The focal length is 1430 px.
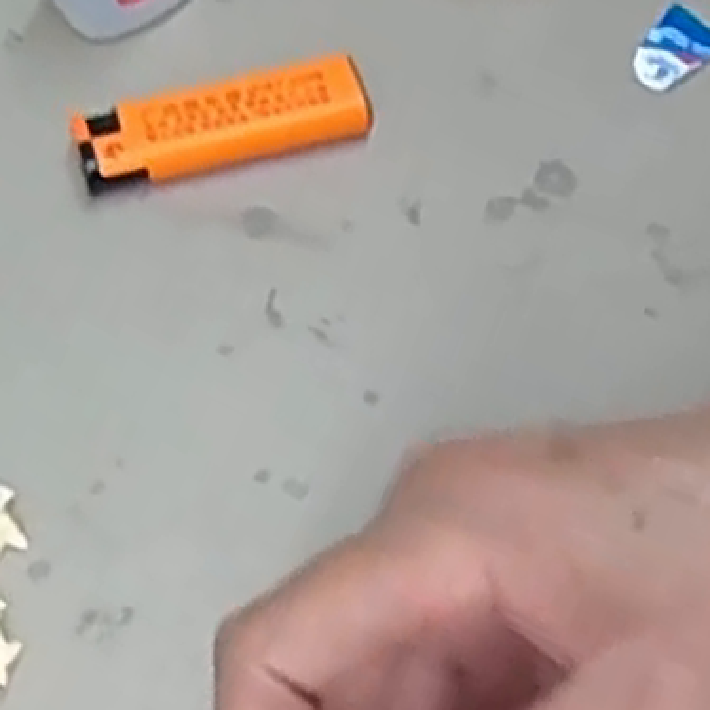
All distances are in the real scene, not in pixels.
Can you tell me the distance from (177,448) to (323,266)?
2.52 inches

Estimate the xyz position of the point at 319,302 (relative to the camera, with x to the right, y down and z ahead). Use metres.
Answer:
(-0.009, -0.014, 0.373)

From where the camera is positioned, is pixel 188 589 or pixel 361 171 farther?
pixel 361 171

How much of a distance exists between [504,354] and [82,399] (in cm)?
10.8

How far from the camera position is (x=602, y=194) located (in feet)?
1.30

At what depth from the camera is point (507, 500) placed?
0.772ft

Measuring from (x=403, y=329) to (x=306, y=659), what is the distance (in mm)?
148

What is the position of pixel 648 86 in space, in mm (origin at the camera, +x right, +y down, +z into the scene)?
(85, -78, 416)

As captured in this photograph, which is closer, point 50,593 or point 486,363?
point 50,593

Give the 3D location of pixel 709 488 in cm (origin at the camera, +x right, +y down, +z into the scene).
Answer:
(5.7, 2.1, 23.8)

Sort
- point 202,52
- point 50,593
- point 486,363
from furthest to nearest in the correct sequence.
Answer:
point 202,52
point 486,363
point 50,593

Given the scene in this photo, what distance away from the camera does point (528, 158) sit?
15.71 inches

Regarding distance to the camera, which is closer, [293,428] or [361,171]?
[293,428]

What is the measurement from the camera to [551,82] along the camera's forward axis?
1.356 feet

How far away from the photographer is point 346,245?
383 mm

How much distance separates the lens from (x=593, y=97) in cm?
41.2

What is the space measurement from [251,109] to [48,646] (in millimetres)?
153

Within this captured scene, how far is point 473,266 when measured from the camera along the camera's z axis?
382 mm

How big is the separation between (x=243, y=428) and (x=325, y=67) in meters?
0.11

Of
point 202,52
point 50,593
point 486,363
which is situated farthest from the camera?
point 202,52

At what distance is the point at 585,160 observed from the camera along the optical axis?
1.319 feet

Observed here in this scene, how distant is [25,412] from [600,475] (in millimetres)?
166

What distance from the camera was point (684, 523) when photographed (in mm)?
235
